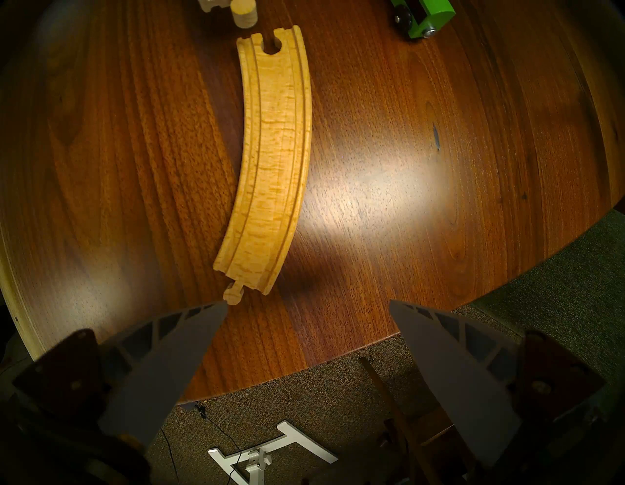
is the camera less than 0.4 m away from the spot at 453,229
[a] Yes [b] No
a
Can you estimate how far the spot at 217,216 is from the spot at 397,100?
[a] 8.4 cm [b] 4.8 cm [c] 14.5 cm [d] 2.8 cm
c
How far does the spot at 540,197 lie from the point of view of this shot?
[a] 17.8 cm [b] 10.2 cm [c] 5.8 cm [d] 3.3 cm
a
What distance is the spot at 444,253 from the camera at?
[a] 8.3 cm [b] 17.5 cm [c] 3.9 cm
b
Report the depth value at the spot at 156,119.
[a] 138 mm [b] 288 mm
a
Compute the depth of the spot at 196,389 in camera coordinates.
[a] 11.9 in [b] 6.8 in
b
